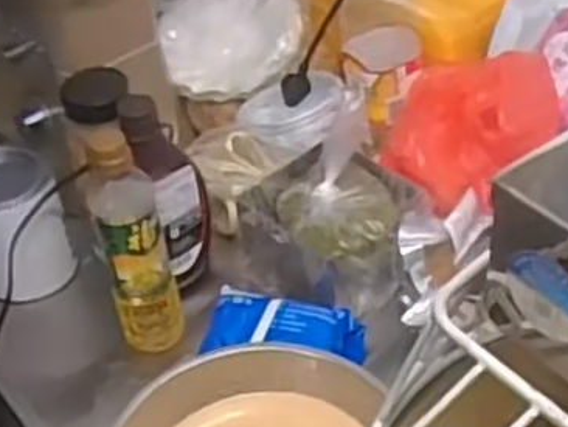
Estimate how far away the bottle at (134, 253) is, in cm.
87.3
